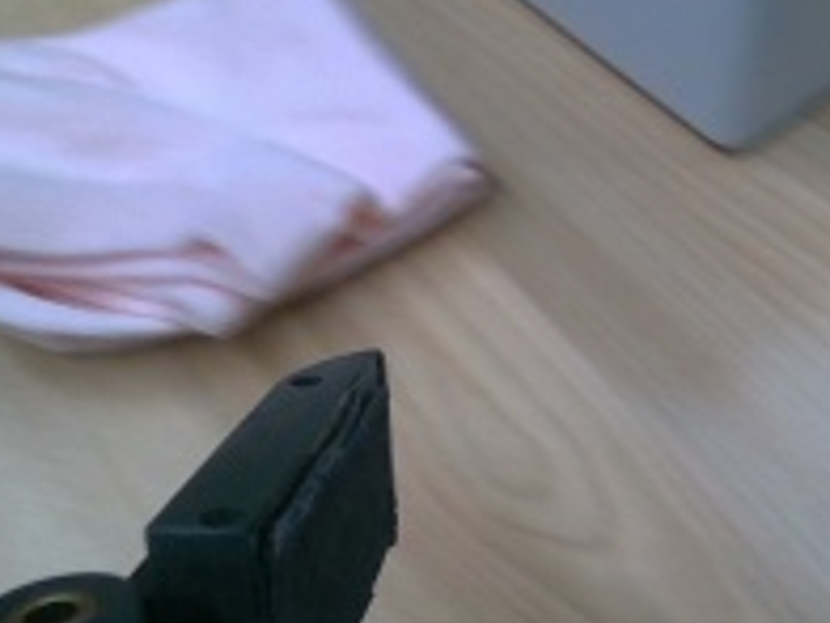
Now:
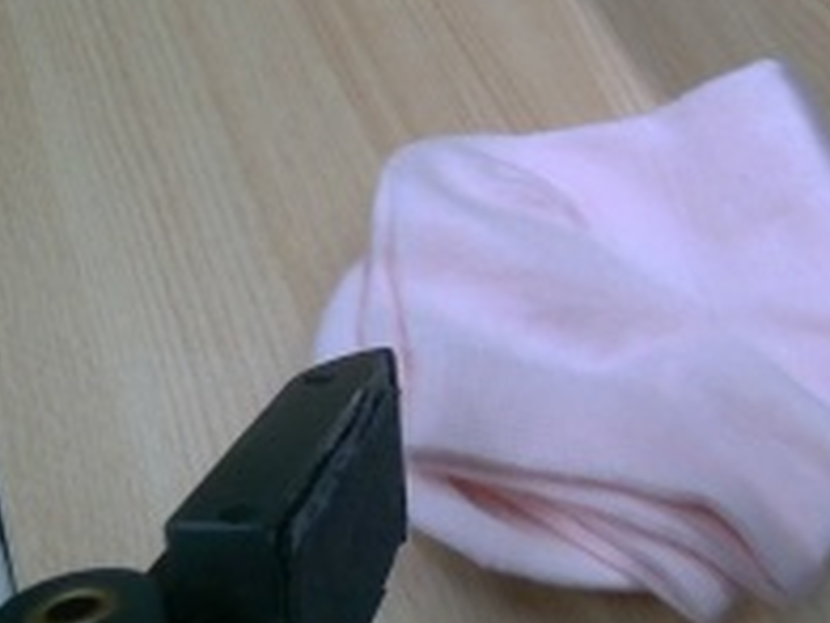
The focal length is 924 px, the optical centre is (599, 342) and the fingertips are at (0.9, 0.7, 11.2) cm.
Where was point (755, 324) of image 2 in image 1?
[273, 123]
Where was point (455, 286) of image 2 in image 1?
out of view
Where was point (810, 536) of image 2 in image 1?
[283, 239]
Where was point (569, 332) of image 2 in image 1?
[105, 155]
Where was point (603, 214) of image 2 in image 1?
[147, 74]
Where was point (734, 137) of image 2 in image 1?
out of view
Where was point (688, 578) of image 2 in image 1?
[209, 306]
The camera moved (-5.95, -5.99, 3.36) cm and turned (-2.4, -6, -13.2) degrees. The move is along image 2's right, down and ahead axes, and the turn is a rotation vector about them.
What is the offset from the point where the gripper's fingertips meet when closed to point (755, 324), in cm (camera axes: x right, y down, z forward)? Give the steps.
In image 1: (273, 123)
Lens distortion: small
Without the rotation = (273, 123) rotated by (2.4, 6, 13.2) degrees = (436, 32)
Disparity in x = 436 − 755 = -319 px
Pixels from centre = 436 − 599 = -163 px
Depth = (focal length × move right − pixels from centre × move ahead) ÷ disparity = (924 × (-5.95) − (-163) × 3.36) ÷ (-319) = (-5497.8 − (-547.68)) ÷ (-319) = -4950.12 ÷ (-319) = 15.5 cm
Right of the camera = (x − centre x) × depth ÷ focal length = (755 − 599) × 15.5 ÷ 924 = 2.6 cm
Down from the camera = (y − centre y) × depth ÷ focal length = (324 − 342) × 15.5 ÷ 924 = -0.3 cm
From the fingertips = (right, down, depth) − fingertips = (2.6, -0.3, 15.5) − (0.9, 0.7, 11.2) = (1.7, -1.0, 4.3) cm
Would closing now pinch that exact spot? no
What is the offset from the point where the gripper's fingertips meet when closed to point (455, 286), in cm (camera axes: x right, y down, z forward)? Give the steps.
In image 1: out of view, so can't triangulate
Depth by eye ≈ 14.6 cm
Right of the camera = (x − centre x) × depth ÷ focal length = (455 − 599) × 14.6 ÷ 924 = -2.3 cm
Down from the camera = (y − centre y) × depth ÷ focal length = (286 − 342) × 14.6 ÷ 924 = -0.9 cm
From the fingertips = (right, down, depth) − fingertips = (-2.3, -0.9, 14.6) − (0.9, 0.7, 11.2) = (-3.2, -1.6, 3.4) cm
Would closing now pinch that exact spot? no
